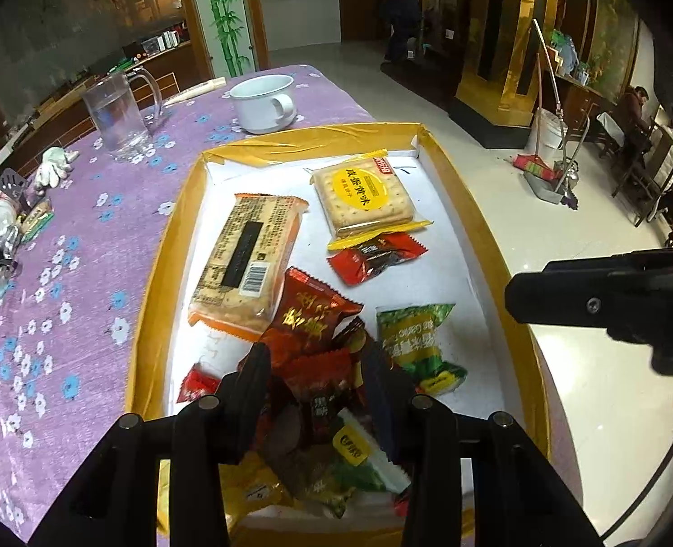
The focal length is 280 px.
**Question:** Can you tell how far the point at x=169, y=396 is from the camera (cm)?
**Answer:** 15.2 centimetres

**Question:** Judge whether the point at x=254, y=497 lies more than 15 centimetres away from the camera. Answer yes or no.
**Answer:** no

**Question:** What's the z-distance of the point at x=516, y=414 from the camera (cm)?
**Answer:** 12.8 centimetres

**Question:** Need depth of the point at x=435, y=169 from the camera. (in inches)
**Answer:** 9.3 inches

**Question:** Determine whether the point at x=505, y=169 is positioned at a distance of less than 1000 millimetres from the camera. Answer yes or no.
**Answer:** no

